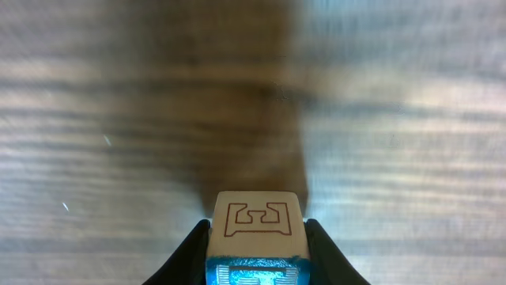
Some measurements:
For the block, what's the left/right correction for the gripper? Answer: Right 2 mm
